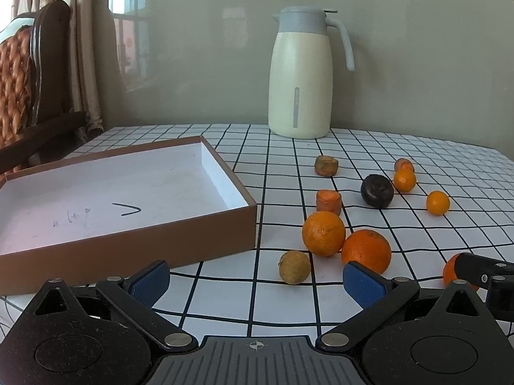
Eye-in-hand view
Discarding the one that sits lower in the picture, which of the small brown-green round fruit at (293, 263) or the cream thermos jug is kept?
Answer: The cream thermos jug.
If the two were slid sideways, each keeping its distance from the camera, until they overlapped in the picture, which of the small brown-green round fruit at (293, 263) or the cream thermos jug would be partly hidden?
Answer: The cream thermos jug.
